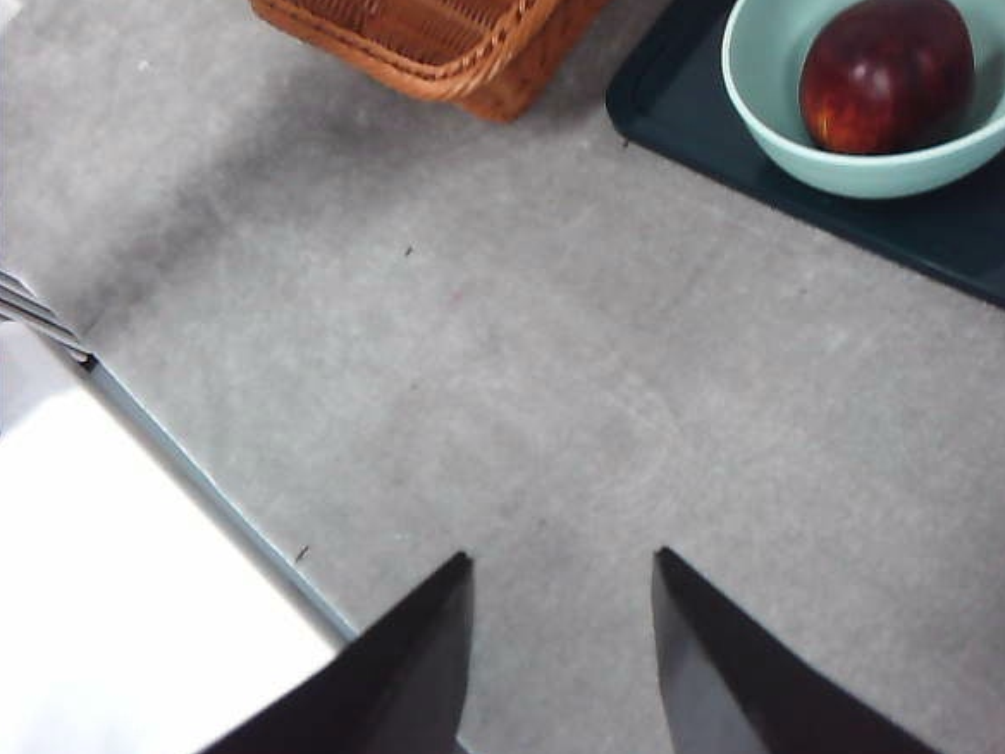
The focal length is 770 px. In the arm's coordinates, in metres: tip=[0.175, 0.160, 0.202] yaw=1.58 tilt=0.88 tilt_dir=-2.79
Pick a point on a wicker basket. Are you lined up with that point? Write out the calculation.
Wicker basket: at (434, 33)
Where the gripper would land, going straight down: (751, 680)
Offset right in the picture ≈ -0.137 m
Offset up in the picture ≈ 0.340 m
Picture right, in the arm's axes = (cos(yaw), sin(yaw)) = (cos(1.58), sin(1.58)) = (-0.009, 1.000)
Picture up, in the arm's axes = (-sin(yaw), cos(yaw)) = (-1.000, -0.009)
Move = offset right × picture right + offset up × picture up = -0.137 × (-0.009, 1.000) + 0.340 × (-1.000, -0.009) = (-0.339, -0.140) m
Target = tip + move = (0.175, 0.160) + (-0.339, -0.140) = (-0.164, 0.020) m
Length of the move = √((-0.339)² + (-0.140)²) = 0.367 m
Lined up (within 0.02 m)? 0.367 ≥ 0.02, so no
